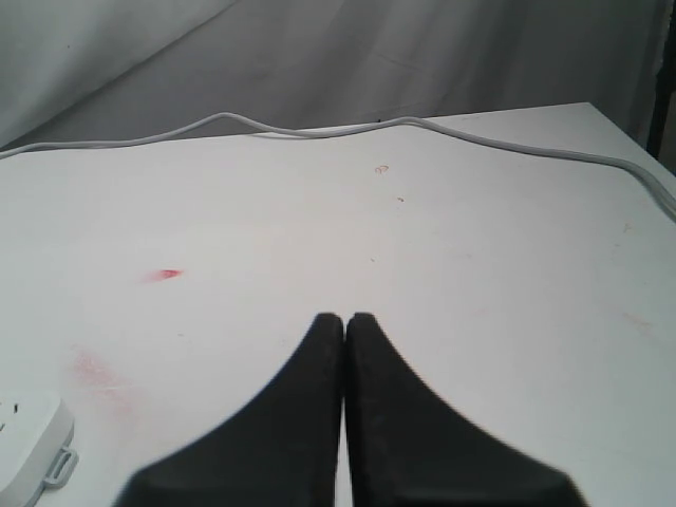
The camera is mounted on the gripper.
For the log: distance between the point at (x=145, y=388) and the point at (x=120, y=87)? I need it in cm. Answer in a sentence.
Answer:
The direct distance between the point at (x=145, y=388) and the point at (x=120, y=87) works out to 69.2 centimetres.
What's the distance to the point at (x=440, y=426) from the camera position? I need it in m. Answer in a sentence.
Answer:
The z-distance from the camera to the point at (x=440, y=426) is 0.069 metres.
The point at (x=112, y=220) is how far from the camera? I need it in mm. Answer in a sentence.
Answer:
From where the picture was taken, the point at (x=112, y=220) is about 523 millimetres away.
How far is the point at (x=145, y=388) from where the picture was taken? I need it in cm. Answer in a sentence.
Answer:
The camera is separated from the point at (x=145, y=388) by 34.3 centimetres.
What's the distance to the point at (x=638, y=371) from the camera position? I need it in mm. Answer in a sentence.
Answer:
In camera coordinates, the point at (x=638, y=371) has a depth of 323 millimetres.
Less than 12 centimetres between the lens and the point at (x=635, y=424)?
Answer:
No
